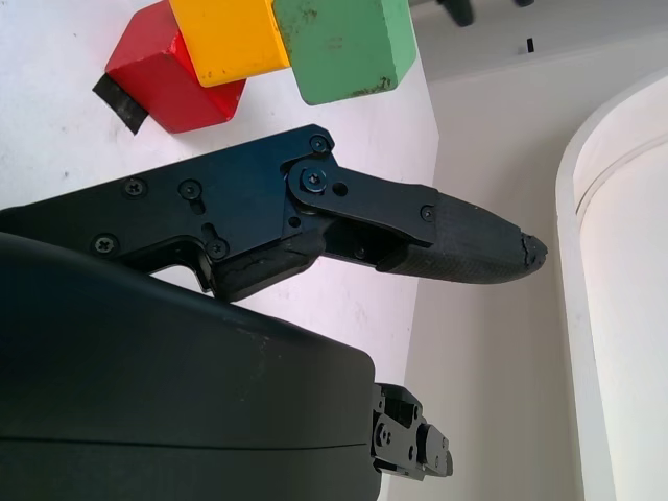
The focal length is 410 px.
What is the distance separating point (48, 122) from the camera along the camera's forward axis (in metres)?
0.189

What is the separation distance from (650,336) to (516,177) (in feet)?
1.221

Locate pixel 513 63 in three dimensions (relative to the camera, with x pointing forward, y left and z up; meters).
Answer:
(1.019, -0.426, 0.472)

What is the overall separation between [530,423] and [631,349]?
17.9 centimetres

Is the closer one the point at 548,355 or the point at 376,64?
the point at 376,64

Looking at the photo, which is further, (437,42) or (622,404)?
(437,42)

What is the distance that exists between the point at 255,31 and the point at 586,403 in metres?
0.517

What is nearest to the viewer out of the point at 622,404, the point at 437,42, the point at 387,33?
the point at 387,33

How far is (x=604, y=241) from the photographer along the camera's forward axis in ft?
2.224

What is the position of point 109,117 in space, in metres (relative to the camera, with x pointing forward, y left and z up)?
(0.216, 0.124, 0.071)

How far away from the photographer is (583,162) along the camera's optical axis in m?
0.706

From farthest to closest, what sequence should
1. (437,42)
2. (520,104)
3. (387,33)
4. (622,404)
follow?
(437,42) > (520,104) > (622,404) > (387,33)

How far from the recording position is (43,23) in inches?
7.34

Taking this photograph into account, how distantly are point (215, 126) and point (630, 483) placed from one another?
2.027 ft

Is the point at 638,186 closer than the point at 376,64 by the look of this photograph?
No

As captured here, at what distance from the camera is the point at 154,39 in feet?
0.665

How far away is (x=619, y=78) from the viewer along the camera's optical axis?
33.51 inches

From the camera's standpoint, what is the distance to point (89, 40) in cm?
20.6

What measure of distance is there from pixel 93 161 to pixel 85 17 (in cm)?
7.2

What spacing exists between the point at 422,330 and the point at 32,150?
0.629 m

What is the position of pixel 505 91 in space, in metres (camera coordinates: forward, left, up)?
(0.973, -0.389, 0.383)

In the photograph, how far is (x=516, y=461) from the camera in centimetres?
55.7

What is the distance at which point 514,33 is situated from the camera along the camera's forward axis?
3.555ft
